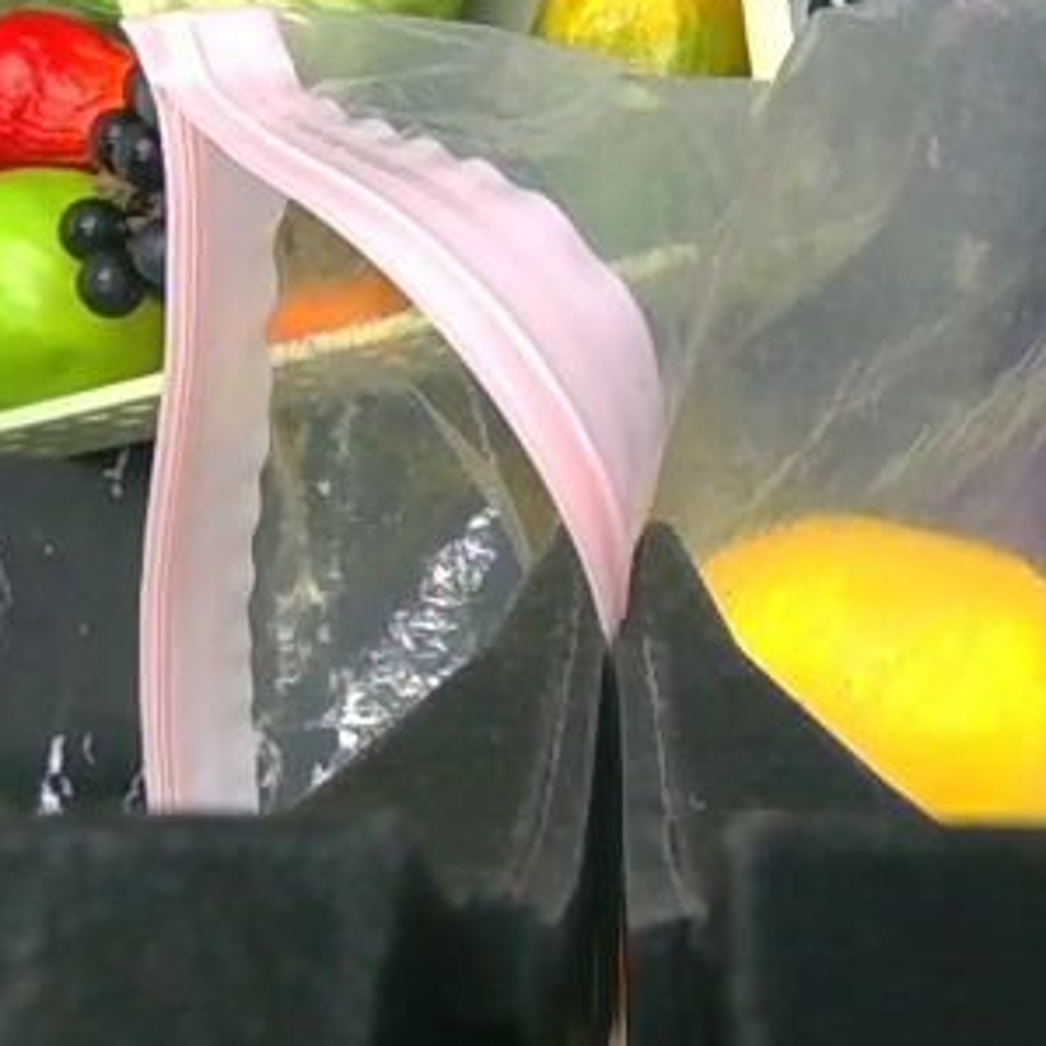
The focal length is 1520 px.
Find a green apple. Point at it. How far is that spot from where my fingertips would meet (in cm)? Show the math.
Where the fingertips would meet: at (613, 549), depth ≈ 14.9 cm
Green apple: at (26, 348), depth ≈ 42.5 cm
Ahead = object depth - fingertip depth = 42.5 - 14.9 = 27.6 cm
Right of the fingertips ≈ -16.8 cm
Down from the fingertips ≈ -2.1 cm
Straight-line distance = √(ahead² + right² + down²) = √(27.6² + (-16.8)² + (-2.1)²) = 32.4 cm
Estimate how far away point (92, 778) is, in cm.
48.0
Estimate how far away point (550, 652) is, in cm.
10.7
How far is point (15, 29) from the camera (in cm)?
47.4
